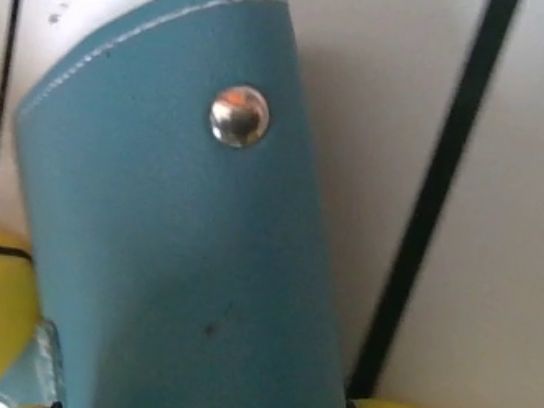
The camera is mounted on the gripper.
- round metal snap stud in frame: YES.
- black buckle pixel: Not in frame.
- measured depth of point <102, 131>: 0.081 m.
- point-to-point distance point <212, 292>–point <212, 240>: 0.006 m.
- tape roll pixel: Can't see any tape roll.
